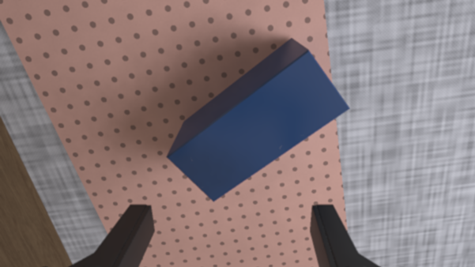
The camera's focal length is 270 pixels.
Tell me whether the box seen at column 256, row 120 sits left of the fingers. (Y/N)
N.
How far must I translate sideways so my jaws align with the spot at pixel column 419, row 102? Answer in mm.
Estimate: 135 millimetres right.
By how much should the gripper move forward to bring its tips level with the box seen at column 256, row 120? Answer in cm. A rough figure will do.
3 centimetres forward.
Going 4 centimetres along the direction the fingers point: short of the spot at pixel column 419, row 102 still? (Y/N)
Y.
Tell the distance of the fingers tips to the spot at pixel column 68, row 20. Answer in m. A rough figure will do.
0.16 metres away.
